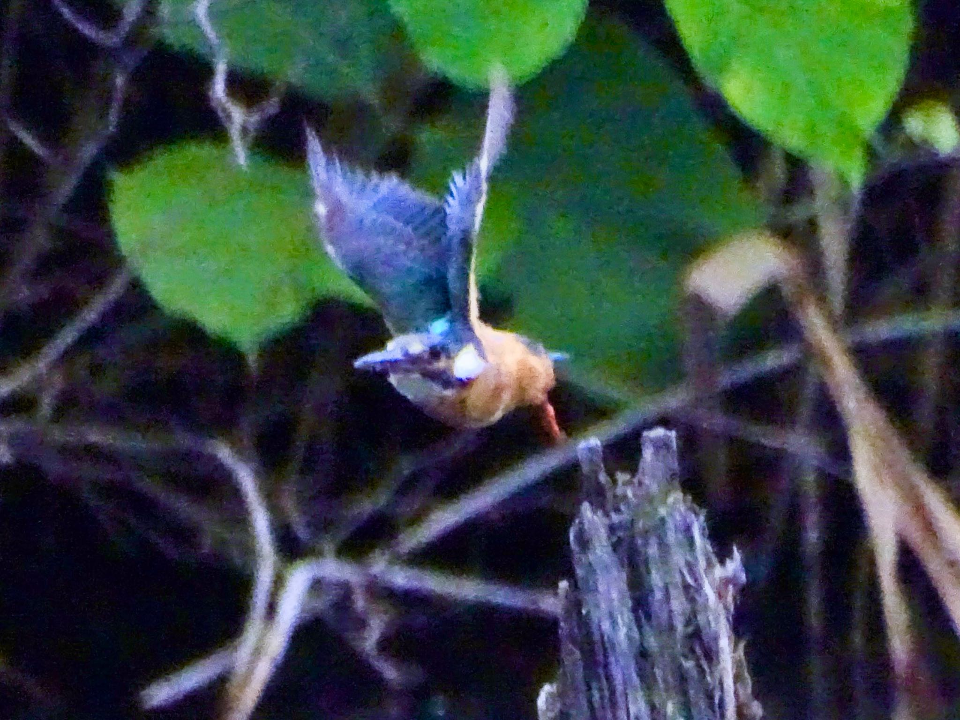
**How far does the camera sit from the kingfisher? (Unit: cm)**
Roughly 56.1 centimeters from the viewpoint.

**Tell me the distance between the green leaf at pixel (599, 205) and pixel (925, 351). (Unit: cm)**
My estimate is 19.4 centimeters.

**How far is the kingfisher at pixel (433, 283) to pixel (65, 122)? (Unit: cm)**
Roughly 25.5 centimeters.

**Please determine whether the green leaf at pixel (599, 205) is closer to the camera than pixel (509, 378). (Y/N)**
N

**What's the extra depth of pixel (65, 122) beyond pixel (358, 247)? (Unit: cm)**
by 17.6 centimeters

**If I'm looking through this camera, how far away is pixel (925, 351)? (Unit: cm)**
Depth: 78.0 centimeters.

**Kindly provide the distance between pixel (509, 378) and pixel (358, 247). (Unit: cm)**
About 6.3 centimeters apart.

